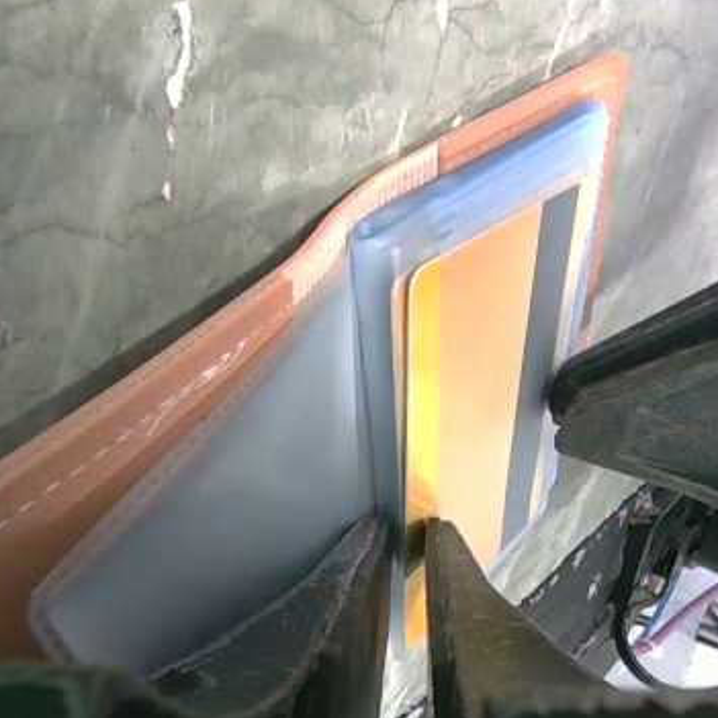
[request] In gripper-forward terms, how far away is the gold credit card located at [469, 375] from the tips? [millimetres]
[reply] 20 mm.
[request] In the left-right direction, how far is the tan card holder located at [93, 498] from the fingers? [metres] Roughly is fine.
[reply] 0.04 m to the left.
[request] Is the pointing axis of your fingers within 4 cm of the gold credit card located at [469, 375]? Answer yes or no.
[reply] Yes.
